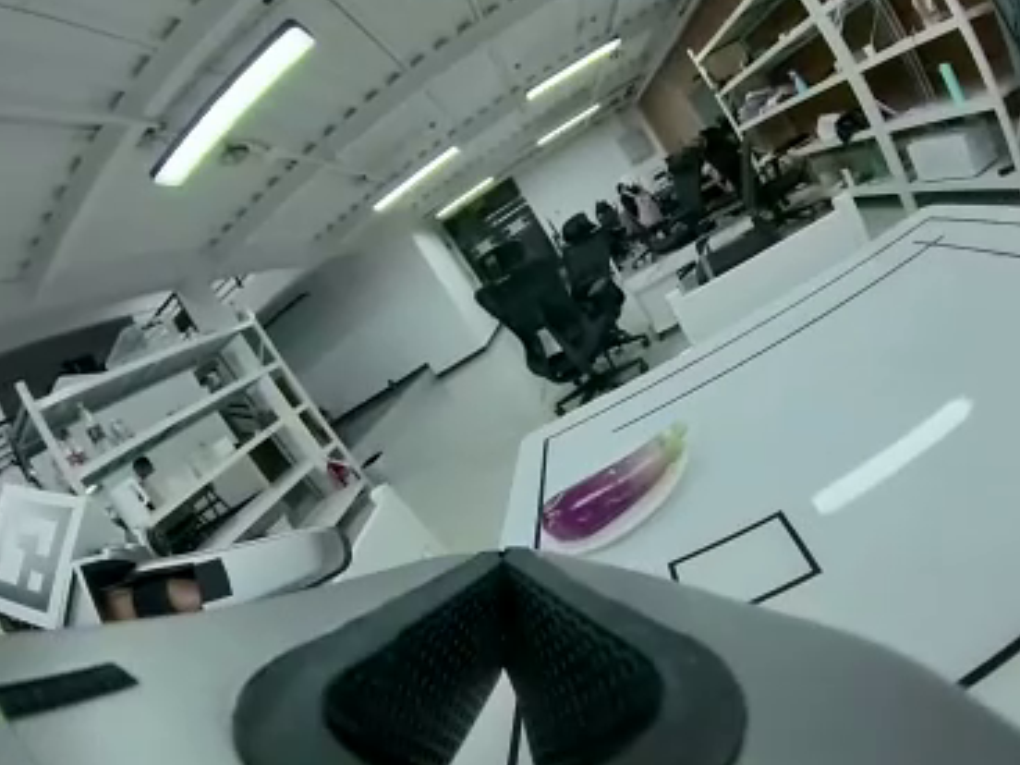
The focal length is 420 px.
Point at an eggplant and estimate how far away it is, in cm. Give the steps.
Location: (588, 508)
Endpoints: (548, 531), (684, 450)
Span in the image = sqrt((684 - 548)^2 + (531 - 450)^2) = 158 px
Real span: about 15.6 cm
Depth = focal length * real span / span in the image = 420 * 15.6 / 158 = 41.5 cm
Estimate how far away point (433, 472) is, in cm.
323.6
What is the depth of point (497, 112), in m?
4.880
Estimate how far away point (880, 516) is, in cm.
21.3
